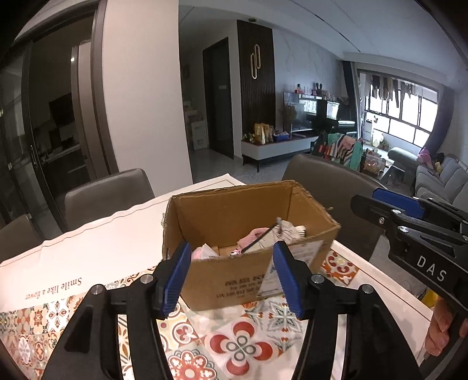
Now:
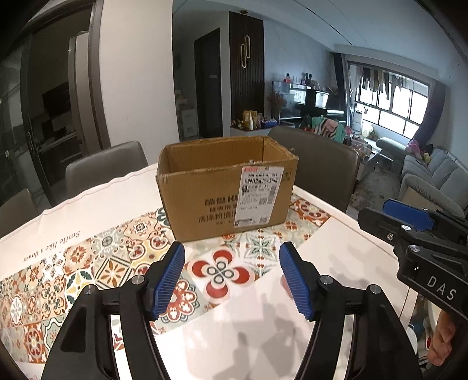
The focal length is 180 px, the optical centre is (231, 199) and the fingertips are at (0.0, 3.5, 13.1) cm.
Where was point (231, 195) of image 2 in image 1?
[257, 275]
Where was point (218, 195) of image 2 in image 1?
[241, 277]
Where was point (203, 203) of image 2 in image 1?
[223, 284]
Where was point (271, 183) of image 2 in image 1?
[305, 257]
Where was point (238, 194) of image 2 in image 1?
[266, 273]
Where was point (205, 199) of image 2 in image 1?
[226, 281]
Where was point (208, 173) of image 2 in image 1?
[232, 259]
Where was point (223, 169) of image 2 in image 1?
[250, 253]
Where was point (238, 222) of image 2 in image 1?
[261, 293]
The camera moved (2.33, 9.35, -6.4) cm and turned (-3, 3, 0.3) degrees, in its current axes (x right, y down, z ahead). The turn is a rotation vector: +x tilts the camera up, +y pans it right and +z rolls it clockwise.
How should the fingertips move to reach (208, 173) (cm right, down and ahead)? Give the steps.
Same point in image 1: (232, 259)
Lens distortion: small
Corrected for the turn = (232, 259) rotated by (3, -3, -0.3) degrees = (223, 249)
Shift in y = 249 - 173 = 76 px
Pixels from centre = 249 - 199 = 50 px
Depth = (focal length * move down - pixels from centre * move ahead) / shift = (180 * 9.35 - 50 * (-6.4)) / 76 = (1683 - (-320)) / 76 = 2003 / 76 = 26.4 cm
Right of the camera = (x - centre x) * depth / focal length = (208 - 231) * 26.4 / 180 = -3.4 cm
Down from the camera = (y - centre y) * depth / focal length = (173 - 199) * 26.4 / 180 = -3.8 cm
From the fingertips = (right, down, depth) - fingertips = (-3.4, -3.8, 26.4) - (0.0, 3.5, 13.1) = (-3.4, -7.3, 13.3) cm
Between the fingers? no
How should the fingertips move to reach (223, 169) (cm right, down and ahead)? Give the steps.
Same point in image 1: (250, 253)
Lens distortion: small
Corrected for the turn = (250, 253) rotated by (3, -3, -0.3) degrees = (241, 243)
Shift in y = 243 - 169 = 74 px
Pixels from centre = 243 - 199 = 44 px
Depth = (focal length * move down - pixels from centre * move ahead) / shift = (180 * 9.35 - 44 * (-6.4)) / 74 = (1683 - (-281.6)) / 74 = 1964.6 / 74 = 26.5 cm
Right of the camera = (x - centre x) * depth / focal length = (223 - 231) * 26.5 / 180 = -1.2 cm
Down from the camera = (y - centre y) * depth / focal length = (169 - 199) * 26.5 / 180 = -4.4 cm
From the fingertips = (right, down, depth) - fingertips = (-1.2, -4.4, 26.5) - (0.0, 3.5, 13.1) = (-1.2, -7.9, 13.4) cm
Between the fingers? no
